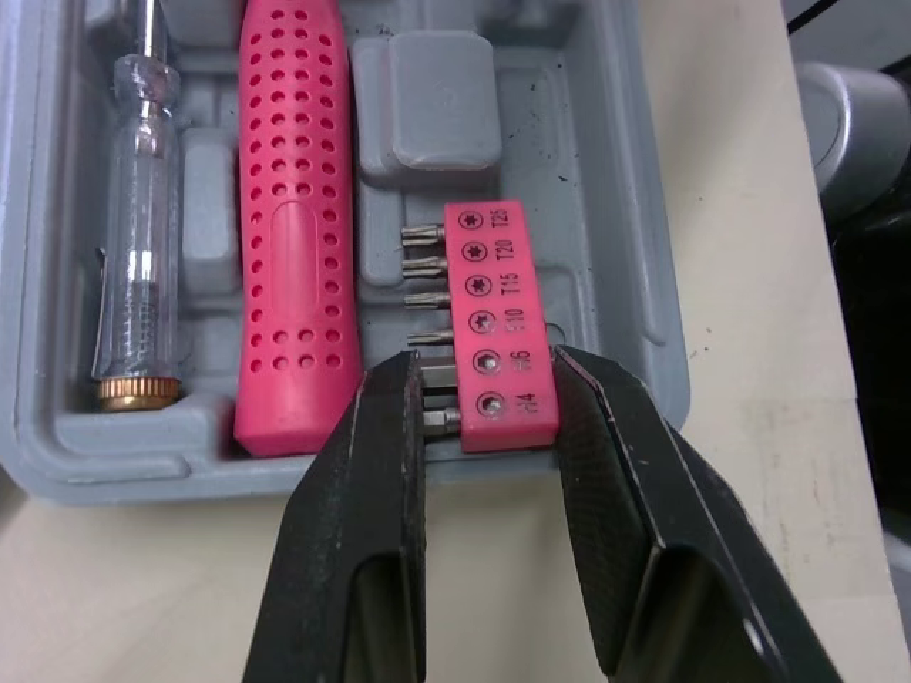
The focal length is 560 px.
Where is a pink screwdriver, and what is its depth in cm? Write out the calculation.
Position in the image: (299, 347)
Endpoints: (242, 227), (350, 229)
Size in pixels = √((350 - 242)² + (229 - 227)²) = 108 px
Actual size ≈ 2.1 cm
Distance from the camera = focal length · actual size / size in pixels = 560 · 2.1 / 108 = 10.9 cm
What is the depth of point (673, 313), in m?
0.11
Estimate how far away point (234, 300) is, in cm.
11.3
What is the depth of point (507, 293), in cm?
9.9
